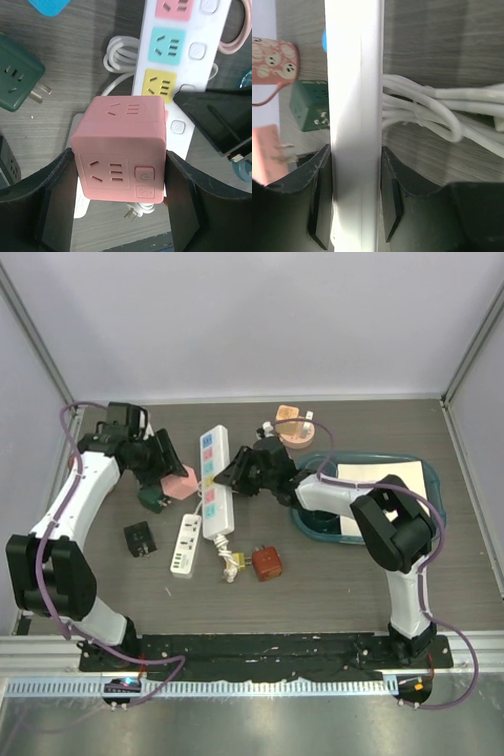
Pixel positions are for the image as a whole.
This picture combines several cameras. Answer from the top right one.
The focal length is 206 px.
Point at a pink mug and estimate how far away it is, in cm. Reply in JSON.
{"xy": [261, 57], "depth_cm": 35.4}
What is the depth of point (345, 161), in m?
0.118
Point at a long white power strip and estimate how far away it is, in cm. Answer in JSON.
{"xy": [353, 79], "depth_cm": 10.6}
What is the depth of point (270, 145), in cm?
16.9
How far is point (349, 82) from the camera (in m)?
0.107
